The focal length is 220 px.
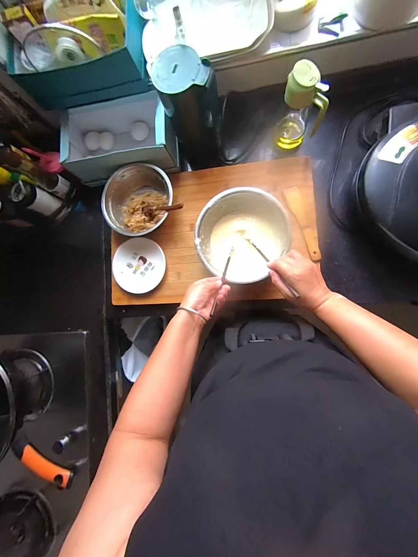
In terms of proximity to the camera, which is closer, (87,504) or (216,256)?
(87,504)

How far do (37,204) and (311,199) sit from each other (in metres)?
0.707

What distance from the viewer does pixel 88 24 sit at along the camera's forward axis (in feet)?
1.407

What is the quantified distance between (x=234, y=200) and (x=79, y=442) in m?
0.798

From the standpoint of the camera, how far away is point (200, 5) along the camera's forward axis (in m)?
0.431

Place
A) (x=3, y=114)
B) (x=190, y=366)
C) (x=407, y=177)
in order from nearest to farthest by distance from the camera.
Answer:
(x=190, y=366), (x=407, y=177), (x=3, y=114)

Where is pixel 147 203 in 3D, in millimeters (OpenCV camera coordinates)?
(-161, -199, 589)

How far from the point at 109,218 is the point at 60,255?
0.797 ft

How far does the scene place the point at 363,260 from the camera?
0.531 m

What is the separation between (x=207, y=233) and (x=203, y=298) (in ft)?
0.656

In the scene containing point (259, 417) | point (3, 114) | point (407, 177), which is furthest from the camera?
point (3, 114)

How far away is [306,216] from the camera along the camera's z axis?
554 mm

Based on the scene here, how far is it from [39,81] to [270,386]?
75.8 centimetres

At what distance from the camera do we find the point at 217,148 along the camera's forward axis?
59.3cm

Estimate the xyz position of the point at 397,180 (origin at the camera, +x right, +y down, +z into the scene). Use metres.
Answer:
(0.375, -0.196, 0.445)

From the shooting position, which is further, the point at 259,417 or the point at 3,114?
the point at 3,114

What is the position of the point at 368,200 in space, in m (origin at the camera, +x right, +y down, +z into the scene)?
(0.337, -0.166, 0.474)

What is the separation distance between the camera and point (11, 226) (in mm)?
633

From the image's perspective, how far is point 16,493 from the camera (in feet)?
2.135

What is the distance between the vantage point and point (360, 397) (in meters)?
0.240

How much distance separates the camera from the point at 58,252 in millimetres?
685

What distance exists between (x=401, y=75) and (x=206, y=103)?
44.0cm
